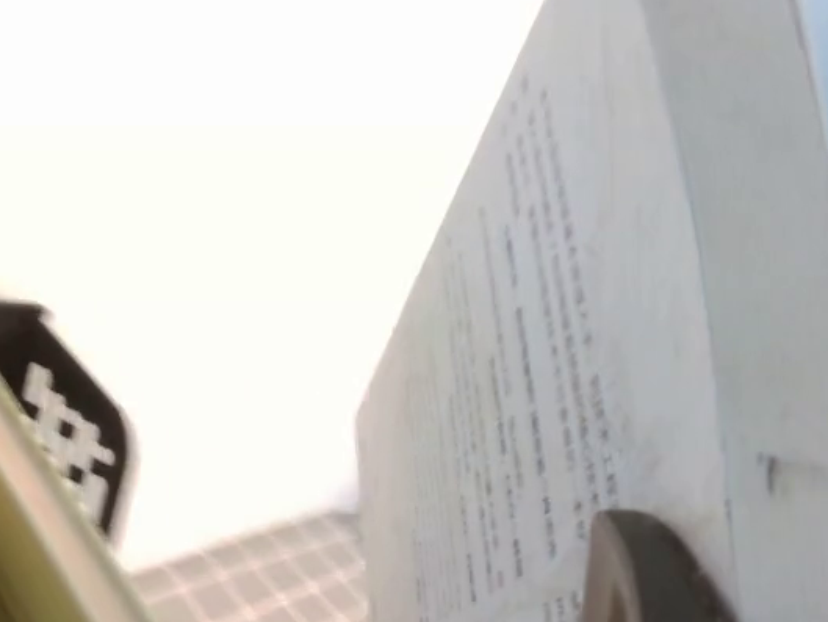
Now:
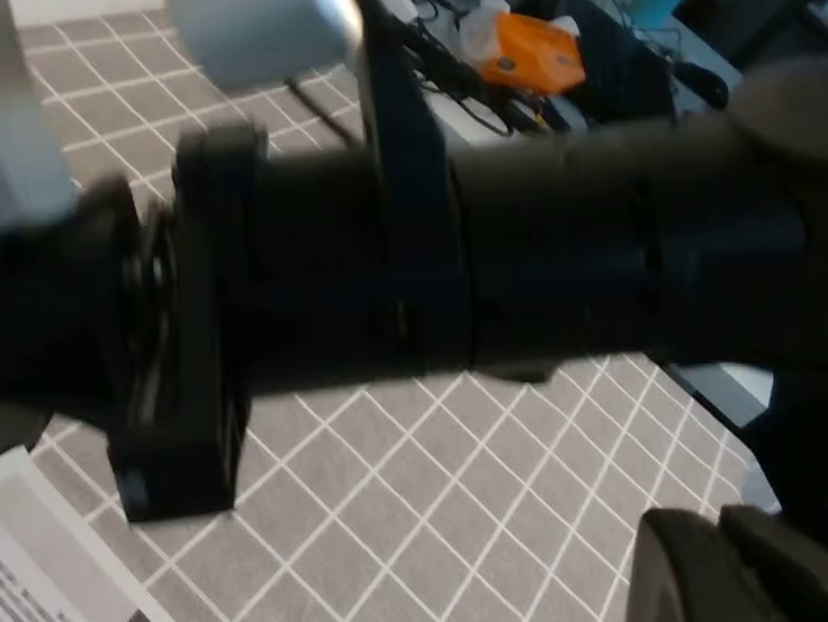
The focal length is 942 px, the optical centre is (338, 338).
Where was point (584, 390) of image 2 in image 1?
out of view
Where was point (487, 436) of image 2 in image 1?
out of view
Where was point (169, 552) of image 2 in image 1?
out of view
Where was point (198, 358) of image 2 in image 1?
out of view
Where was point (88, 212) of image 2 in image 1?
out of view
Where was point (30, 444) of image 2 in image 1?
out of view
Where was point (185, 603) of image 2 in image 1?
out of view
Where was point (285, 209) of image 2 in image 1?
out of view
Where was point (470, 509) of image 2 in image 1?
out of view
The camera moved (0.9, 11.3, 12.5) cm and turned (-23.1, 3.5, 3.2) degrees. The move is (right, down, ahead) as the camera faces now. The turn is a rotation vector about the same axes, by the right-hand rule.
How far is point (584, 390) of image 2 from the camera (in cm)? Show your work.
In image 1: out of view, so can't triangulate
Depth by eye ≈ 73.8 cm
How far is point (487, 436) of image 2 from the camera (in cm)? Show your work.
In image 1: out of view, so can't triangulate
Depth by eye ≈ 62.5 cm
